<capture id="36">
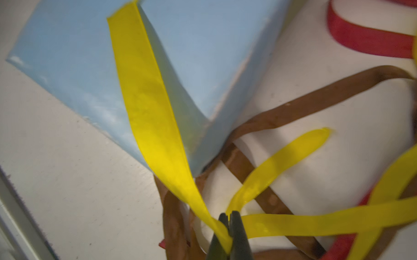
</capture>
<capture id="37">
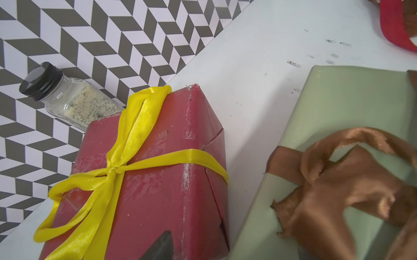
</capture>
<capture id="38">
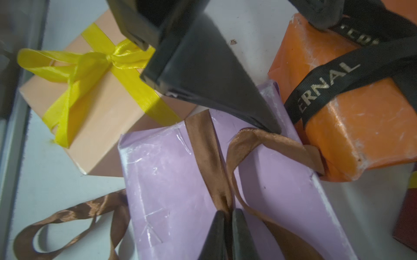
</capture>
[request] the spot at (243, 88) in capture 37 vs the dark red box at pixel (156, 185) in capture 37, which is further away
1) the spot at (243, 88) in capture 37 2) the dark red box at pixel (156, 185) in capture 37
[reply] 1
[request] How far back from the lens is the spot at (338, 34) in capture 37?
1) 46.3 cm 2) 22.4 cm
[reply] 2
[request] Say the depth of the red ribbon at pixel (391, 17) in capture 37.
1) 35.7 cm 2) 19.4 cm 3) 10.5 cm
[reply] 2
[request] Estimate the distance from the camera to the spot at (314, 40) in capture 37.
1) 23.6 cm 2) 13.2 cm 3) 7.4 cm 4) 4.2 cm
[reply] 1
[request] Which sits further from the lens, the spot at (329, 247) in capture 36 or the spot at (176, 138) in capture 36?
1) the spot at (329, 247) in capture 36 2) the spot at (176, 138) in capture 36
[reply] 1
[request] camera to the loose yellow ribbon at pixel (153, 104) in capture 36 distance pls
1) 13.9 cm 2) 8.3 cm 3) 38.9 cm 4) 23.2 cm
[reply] 2
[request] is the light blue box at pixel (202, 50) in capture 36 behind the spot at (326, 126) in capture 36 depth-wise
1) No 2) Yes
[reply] 1
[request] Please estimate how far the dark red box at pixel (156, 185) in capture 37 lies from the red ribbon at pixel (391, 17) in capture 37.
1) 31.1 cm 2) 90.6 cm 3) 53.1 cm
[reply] 1
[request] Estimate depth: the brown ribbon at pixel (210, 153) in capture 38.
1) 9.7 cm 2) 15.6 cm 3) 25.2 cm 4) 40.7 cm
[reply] 1
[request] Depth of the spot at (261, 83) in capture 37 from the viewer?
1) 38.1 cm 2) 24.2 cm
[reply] 2
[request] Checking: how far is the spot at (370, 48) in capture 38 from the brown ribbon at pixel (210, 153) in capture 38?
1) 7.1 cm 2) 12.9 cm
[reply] 2
